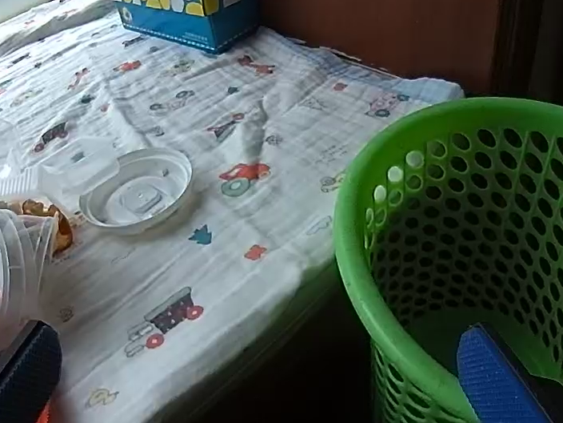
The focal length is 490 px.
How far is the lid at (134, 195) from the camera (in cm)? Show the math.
Real size ≈ 9.0 cm
Edges: (103, 227), (178, 151)
Size in the image = √((178 - 103)² + (227 - 151)²) = 107 px
Depth = focal length × real size / size in the image = 490 × 9.0 / 107 = 41.2 cm
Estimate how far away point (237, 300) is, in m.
0.299
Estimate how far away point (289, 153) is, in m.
0.408
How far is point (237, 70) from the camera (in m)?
0.544
